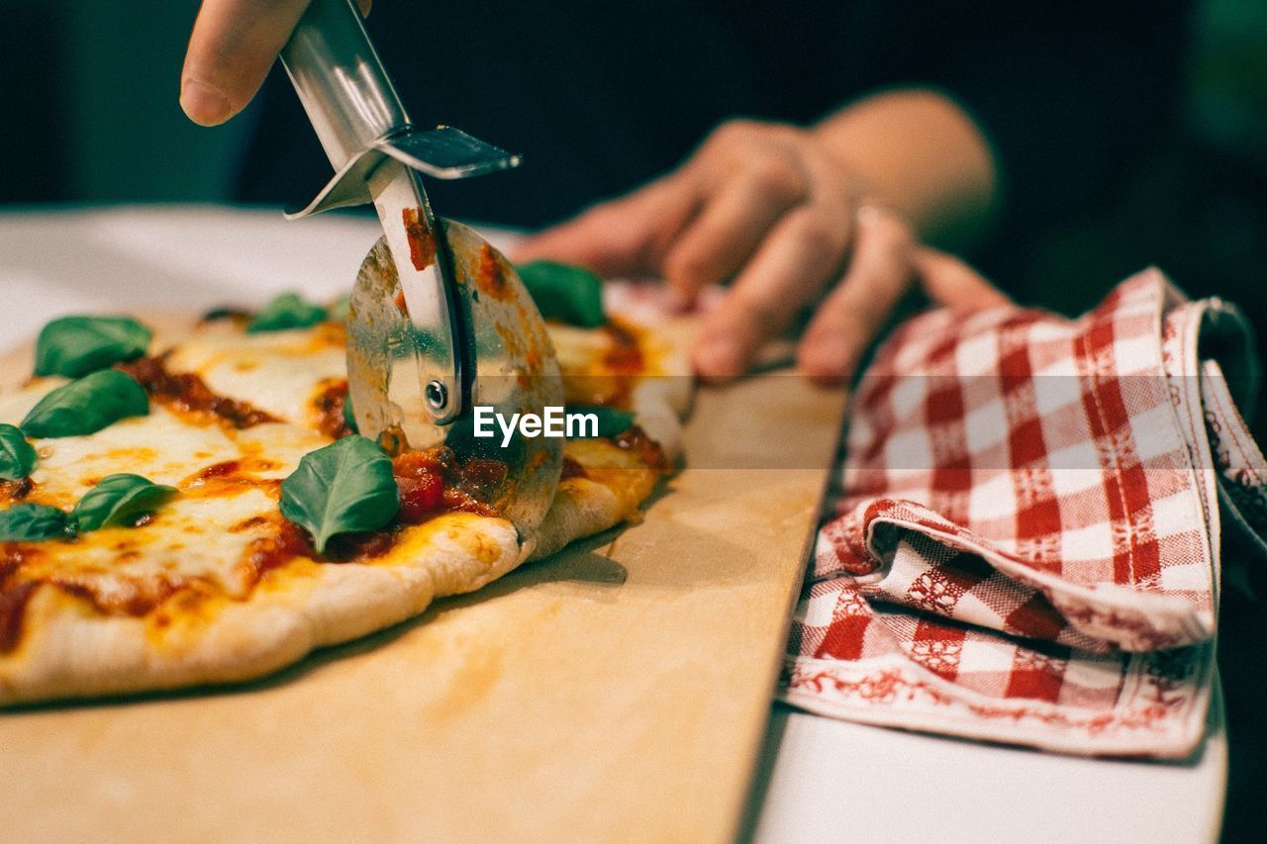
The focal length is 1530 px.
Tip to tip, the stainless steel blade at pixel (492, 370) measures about 6.8 cm.
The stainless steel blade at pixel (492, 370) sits 32.3 cm from the camera.
